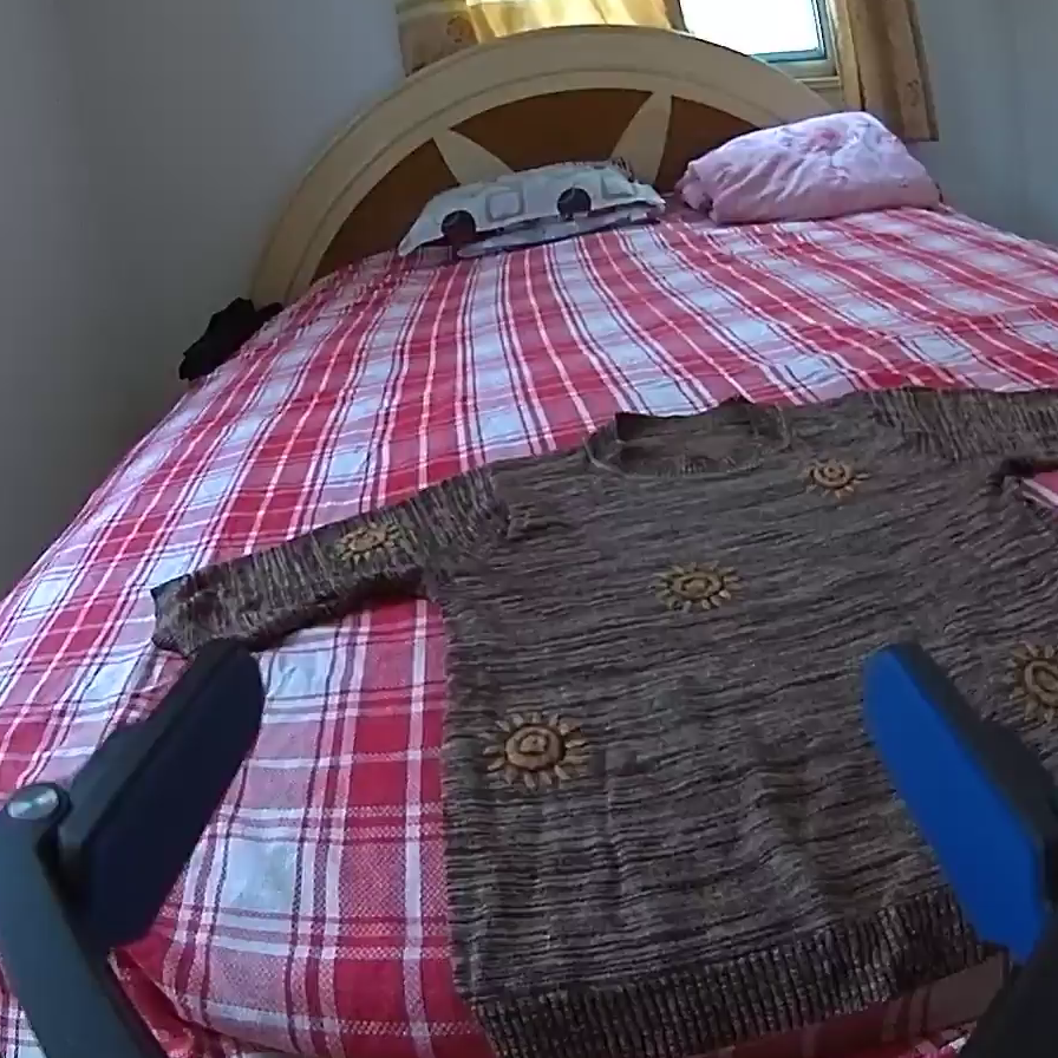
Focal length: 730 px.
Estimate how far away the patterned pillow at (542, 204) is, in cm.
167.2
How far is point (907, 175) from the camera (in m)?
1.417
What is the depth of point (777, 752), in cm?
30.7
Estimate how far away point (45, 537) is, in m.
1.388
